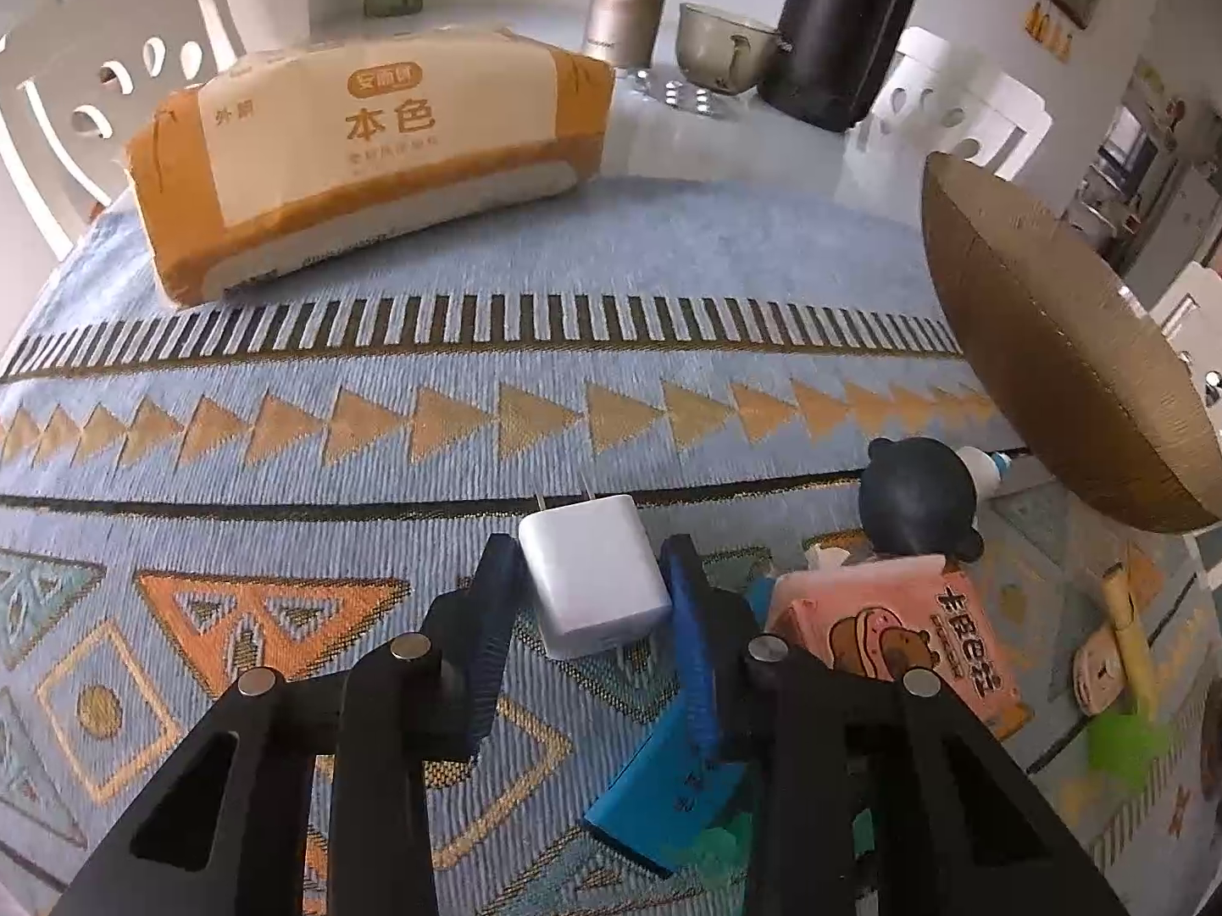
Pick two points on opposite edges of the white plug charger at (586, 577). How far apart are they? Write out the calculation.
Physical span ≈ 2.7 cm
Endpoints: (533, 592), (655, 558)
Span in pixels = √((655 - 533)² + (592 - 558)²) = 127 px
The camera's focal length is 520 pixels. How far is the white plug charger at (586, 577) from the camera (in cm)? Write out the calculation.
Distance from the camera = focal length × physical span / span in pixels = 520 × 2.7 / 127 = 11.1 cm
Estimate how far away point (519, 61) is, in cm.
17.1
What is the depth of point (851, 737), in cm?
6.2
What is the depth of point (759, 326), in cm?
20.0
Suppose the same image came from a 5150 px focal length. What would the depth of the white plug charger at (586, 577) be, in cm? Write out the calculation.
Distance from the camera = focal length × physical span / span in pixels = 5150 × 2.7 / 127 = 109.5 cm
